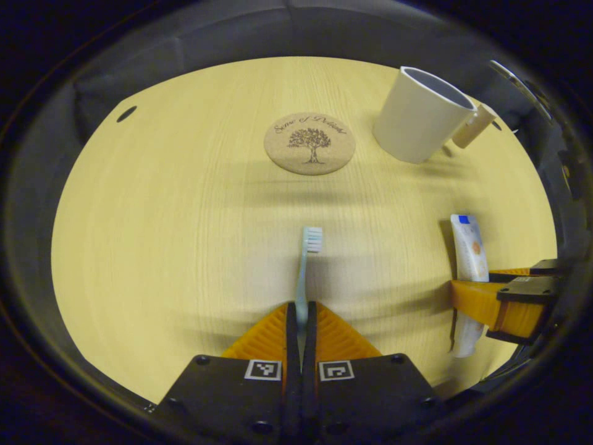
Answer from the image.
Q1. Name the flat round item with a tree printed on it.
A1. A coaster

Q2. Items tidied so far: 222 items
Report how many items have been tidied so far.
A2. So far, 222 items have been tidied.

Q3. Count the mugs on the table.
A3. One mug

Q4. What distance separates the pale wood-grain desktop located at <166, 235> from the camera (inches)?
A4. about 6.7 inches

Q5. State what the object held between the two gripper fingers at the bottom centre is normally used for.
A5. It is used for cleaning teeth.

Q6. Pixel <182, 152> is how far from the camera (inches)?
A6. about 7.8 inches

